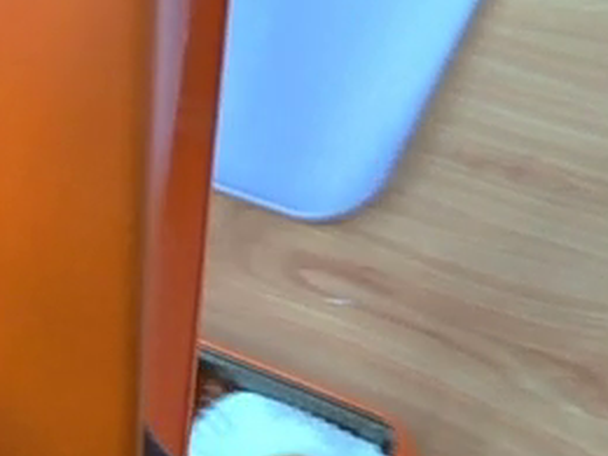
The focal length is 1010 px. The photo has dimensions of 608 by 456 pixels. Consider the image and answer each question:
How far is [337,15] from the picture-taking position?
0.54 m

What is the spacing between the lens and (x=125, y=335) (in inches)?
2.32

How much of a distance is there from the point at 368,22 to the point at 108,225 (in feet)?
1.62

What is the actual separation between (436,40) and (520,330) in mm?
153

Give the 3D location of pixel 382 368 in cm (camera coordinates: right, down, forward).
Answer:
(3.2, 6.3, 46.3)

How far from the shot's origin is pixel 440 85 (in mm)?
517

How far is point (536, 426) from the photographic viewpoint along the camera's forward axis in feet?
1.45

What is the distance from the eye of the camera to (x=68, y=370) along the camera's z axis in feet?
0.20

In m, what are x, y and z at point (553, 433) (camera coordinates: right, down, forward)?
(0.099, 0.085, 0.440)

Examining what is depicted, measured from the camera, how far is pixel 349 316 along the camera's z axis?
18.72 inches

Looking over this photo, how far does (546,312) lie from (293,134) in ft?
0.48

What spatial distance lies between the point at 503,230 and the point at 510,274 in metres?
0.02

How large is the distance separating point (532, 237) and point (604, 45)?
0.10 metres

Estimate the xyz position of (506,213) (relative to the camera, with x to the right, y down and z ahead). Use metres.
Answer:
(0.087, -0.006, 0.483)

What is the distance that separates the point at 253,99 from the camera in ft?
1.74

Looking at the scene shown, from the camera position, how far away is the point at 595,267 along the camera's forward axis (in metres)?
0.47

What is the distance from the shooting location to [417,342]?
1.526 feet
